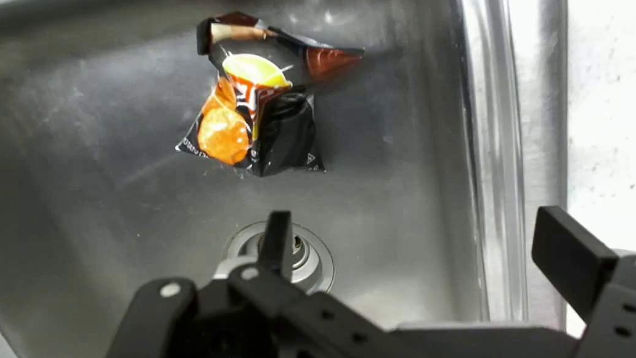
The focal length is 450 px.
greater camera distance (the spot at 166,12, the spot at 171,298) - The spot at 166,12.
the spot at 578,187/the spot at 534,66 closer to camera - The spot at 534,66.
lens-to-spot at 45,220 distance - 41.0 centimeters.
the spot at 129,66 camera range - 36.8 centimeters.
